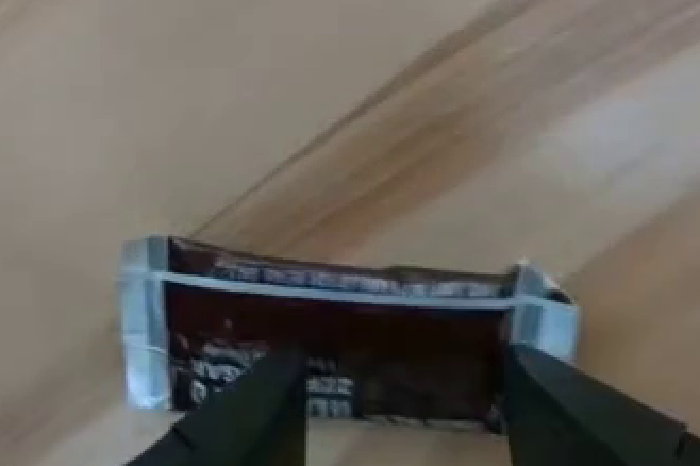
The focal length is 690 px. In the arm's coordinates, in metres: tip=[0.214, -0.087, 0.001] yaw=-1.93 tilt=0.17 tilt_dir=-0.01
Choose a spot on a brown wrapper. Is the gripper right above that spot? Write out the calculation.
Brown wrapper: at (403, 330)
Where the gripper would land: (408, 372)
Gap right in the picture ≈ 0.000 m
Gap up in the picture ≈ 0.006 m
Picture right, in the arm's axes = (cos(yaw), sin(yaw)) = (cos(-1.93), sin(-1.93)) = (-0.352, -0.936)
Picture up, in the arm's axes = (-sin(yaw), cos(yaw)) = (0.936, -0.352)
Move = gap right × picture right + gap up × picture up = 0.000 × (-0.352, -0.936) + 0.006 × (0.936, -0.352) = (0.006, -0.002) m
Target = tip + move = (0.214, -0.087) + (0.006, -0.002) = (0.220, -0.089) m
Length of the move = √(0.006² + (-0.002)²) = 0.006 m
Lined up (within 0.02 m)? 0.006 < 0.02, so yes
